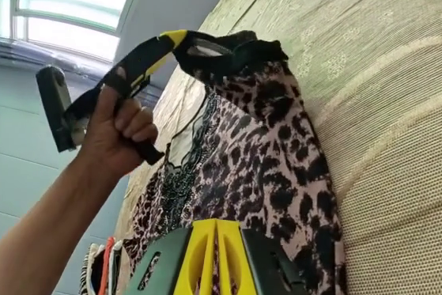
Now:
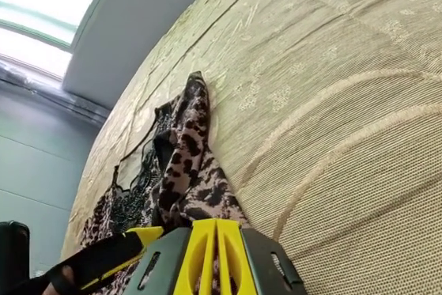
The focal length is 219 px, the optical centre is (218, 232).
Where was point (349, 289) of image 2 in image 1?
[408, 288]
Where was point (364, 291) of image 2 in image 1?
[424, 292]
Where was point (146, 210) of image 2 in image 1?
[196, 187]
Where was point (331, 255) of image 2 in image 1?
[392, 245]
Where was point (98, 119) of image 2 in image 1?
[151, 98]
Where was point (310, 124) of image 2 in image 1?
[370, 93]
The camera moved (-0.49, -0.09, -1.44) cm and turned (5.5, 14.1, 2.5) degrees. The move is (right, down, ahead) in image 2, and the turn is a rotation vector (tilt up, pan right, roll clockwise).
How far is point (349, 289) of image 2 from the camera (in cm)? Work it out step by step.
Same point in image 1: (408, 288)
Lens distortion: too large to triangulate
Estimated depth ≈ 12.2 cm
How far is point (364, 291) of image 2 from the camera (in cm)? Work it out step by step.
Same point in image 1: (424, 292)
Lens distortion: too large to triangulate
Estimated depth ≈ 11.5 cm
